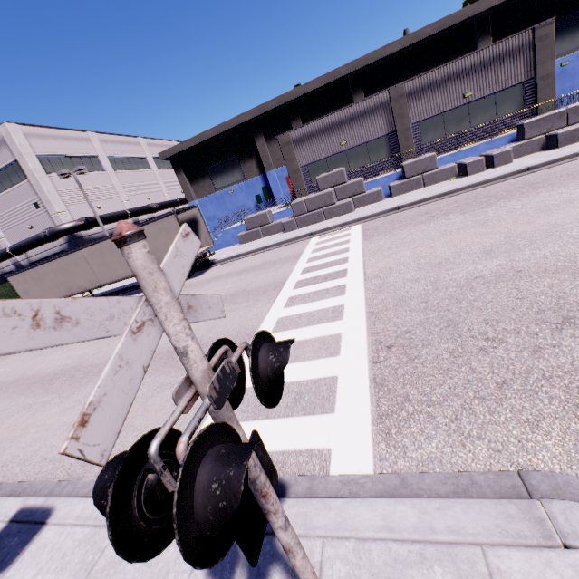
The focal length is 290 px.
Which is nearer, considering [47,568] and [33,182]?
[47,568]

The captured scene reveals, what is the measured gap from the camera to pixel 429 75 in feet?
60.5

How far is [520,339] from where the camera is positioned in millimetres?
4364

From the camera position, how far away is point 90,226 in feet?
88.2

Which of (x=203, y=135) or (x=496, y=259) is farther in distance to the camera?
(x=203, y=135)

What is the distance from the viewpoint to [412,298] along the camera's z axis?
658 cm

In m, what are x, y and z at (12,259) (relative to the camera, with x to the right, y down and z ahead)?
(-27.93, -3.01, 29.16)

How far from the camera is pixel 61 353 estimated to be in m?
12.2

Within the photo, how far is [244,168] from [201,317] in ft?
107

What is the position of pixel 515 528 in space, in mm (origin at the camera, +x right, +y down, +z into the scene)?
(1725, 1829, 2217)

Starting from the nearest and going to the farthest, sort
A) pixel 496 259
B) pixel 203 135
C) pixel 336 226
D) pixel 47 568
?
pixel 47 568
pixel 496 259
pixel 336 226
pixel 203 135

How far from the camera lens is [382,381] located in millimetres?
4523

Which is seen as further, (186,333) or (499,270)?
(499,270)

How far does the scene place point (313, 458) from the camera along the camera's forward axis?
368 cm

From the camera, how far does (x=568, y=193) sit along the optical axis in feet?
31.1

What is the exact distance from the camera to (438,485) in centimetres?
287

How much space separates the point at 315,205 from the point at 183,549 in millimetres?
19785

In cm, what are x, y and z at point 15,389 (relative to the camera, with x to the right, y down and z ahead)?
(-942, 343, 996)

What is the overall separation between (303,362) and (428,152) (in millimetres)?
20328

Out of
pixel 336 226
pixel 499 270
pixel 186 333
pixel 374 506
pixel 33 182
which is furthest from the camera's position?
pixel 33 182

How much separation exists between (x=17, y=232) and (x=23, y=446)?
31.0m

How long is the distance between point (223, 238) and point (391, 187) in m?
13.4

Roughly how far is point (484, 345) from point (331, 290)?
459cm
